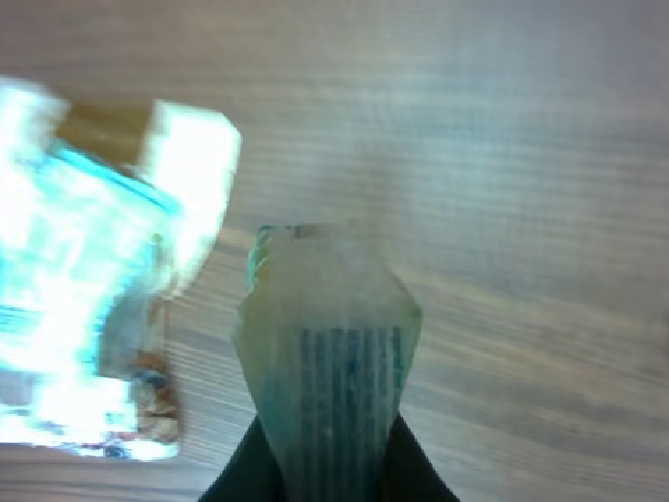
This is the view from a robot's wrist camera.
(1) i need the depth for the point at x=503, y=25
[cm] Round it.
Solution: Around 26 cm.
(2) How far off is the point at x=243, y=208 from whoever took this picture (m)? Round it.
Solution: Depth: 0.29 m.
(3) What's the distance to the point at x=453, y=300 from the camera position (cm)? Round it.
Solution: The point at x=453, y=300 sits about 28 cm away.
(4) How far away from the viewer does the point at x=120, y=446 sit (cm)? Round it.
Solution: Around 29 cm.
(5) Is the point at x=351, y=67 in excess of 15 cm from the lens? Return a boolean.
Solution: True
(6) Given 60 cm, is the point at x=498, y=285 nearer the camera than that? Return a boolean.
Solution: True
